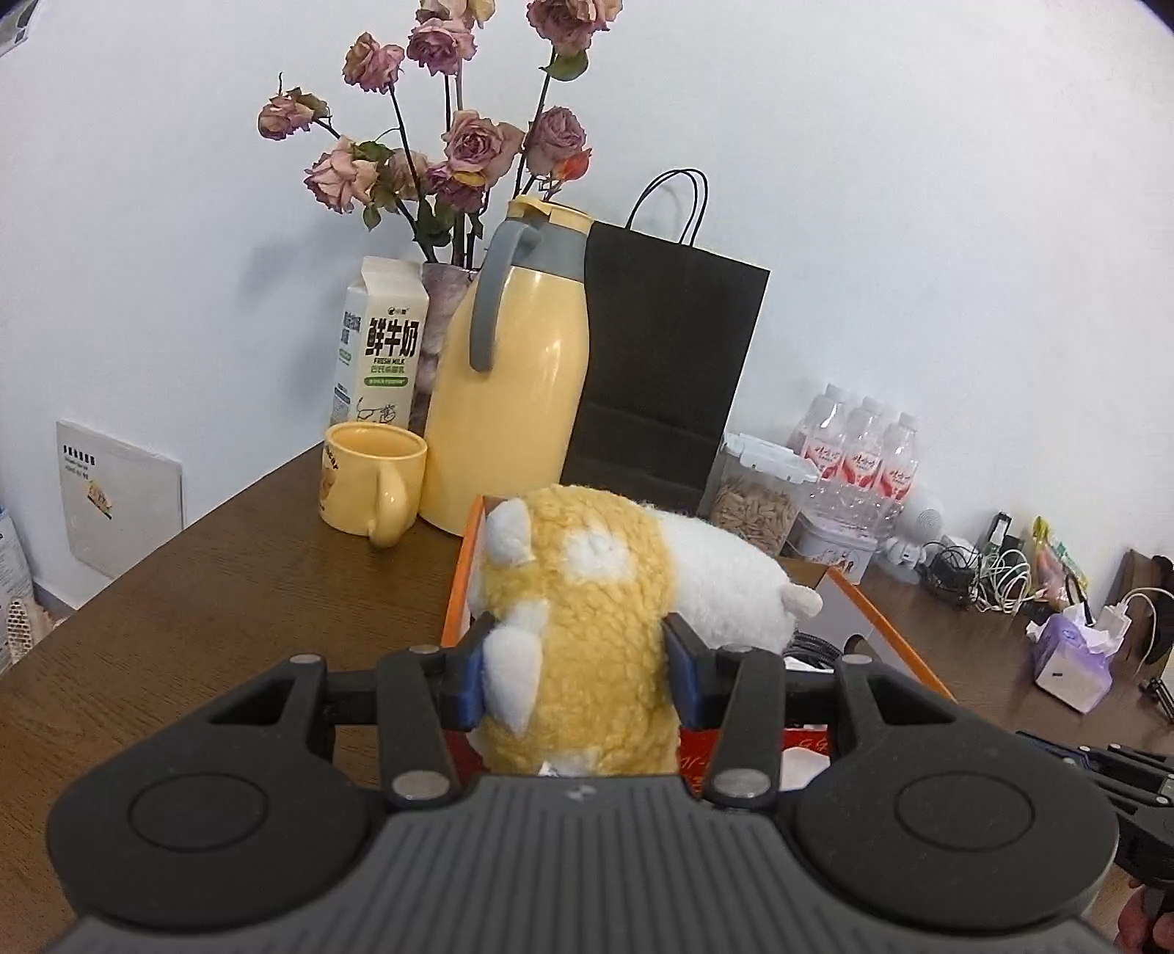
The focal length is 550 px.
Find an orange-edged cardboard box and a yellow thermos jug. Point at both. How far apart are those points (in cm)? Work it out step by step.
Orange-edged cardboard box: at (850, 621), depth ≈ 42.0 cm
Yellow thermos jug: at (511, 369), depth ≈ 44.8 cm
Offset across the image ≈ 35.8 cm
Depth offset = 44.8 − 42.0 = 2.8 cm
Distance = √(offset across the image² + depth offset²) = √(35.8² + 2.8²) = 35.9 cm
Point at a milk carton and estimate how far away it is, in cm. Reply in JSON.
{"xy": [385, 310], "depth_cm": 50.7}
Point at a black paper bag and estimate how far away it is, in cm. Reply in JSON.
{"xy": [670, 312], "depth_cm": 57.0}
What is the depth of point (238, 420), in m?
0.736
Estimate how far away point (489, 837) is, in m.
0.050
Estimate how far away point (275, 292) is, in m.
0.673
